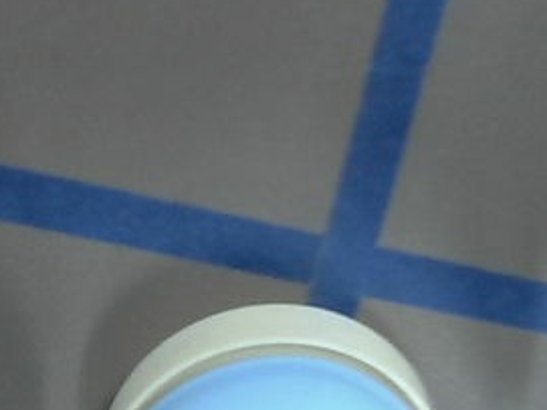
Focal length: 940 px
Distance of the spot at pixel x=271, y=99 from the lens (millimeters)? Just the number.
160

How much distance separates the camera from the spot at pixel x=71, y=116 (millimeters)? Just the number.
159

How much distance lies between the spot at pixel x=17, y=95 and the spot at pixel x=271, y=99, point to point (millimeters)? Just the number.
43

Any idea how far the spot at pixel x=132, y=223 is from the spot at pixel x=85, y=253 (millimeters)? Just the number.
10

